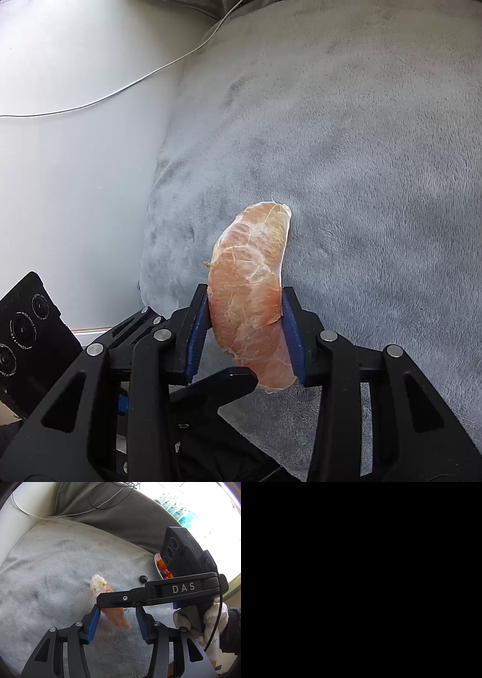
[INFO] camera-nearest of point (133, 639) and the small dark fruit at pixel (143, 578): Point (133, 639)
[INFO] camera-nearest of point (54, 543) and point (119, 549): Point (54, 543)
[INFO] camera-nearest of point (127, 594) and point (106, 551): Point (127, 594)
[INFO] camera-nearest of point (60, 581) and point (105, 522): Point (60, 581)
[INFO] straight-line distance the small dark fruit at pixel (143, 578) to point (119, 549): 4.7 inches
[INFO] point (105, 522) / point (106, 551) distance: 5.5 inches
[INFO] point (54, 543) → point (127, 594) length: 8.6 inches
